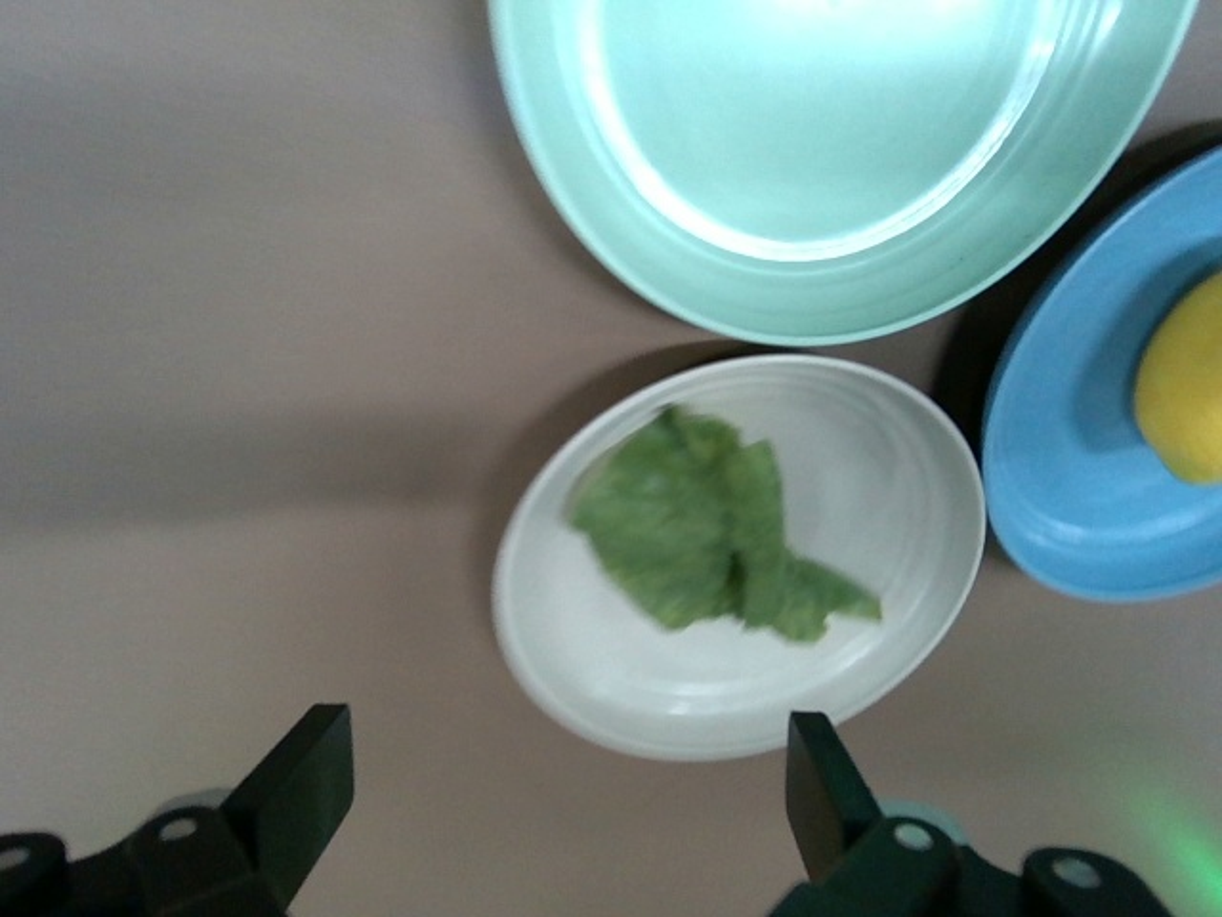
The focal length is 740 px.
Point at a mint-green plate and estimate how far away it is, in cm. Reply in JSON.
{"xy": [791, 170], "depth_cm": 23.7}
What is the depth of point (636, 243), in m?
0.231
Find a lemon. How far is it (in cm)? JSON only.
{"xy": [1177, 390], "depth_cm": 27.2}
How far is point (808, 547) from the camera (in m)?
0.317
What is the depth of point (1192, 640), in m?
0.397
